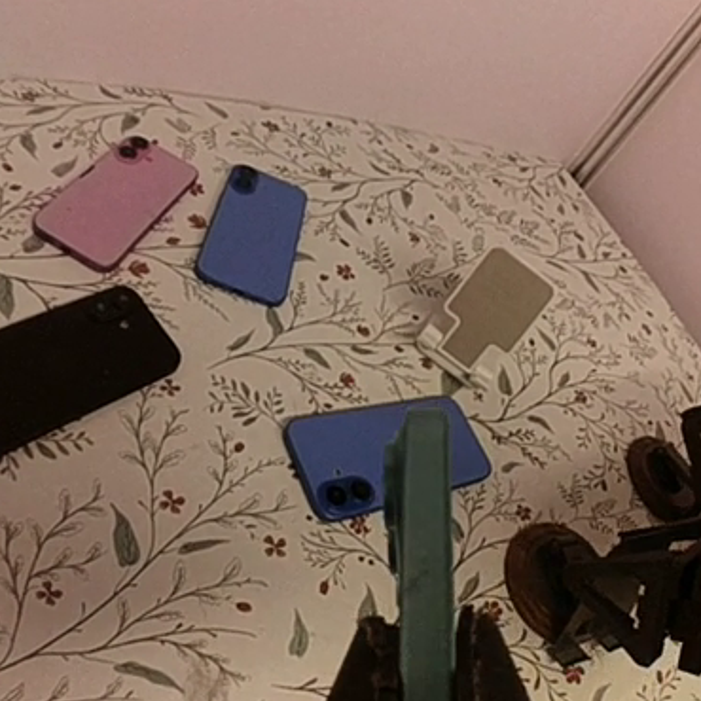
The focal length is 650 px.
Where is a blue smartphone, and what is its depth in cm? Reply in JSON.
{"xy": [247, 256], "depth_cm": 46.8}
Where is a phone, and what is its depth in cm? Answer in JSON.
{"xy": [10, 385], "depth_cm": 30.5}
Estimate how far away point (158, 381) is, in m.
0.368
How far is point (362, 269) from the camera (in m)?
0.540
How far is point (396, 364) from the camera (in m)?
0.486
